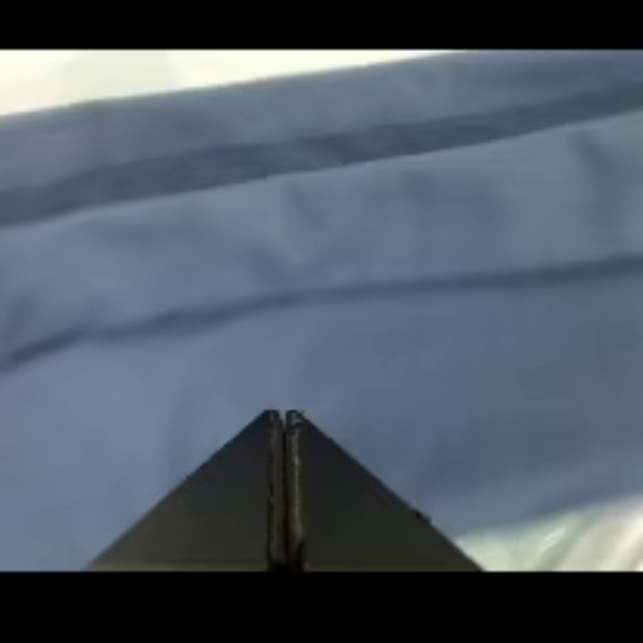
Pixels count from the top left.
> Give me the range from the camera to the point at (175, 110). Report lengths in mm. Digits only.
258
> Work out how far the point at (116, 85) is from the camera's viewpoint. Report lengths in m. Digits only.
0.247
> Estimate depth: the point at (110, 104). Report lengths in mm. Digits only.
246
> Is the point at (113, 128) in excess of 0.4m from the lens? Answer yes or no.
No
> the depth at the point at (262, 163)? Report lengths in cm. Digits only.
27.6
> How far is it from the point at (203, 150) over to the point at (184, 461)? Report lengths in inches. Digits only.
4.3
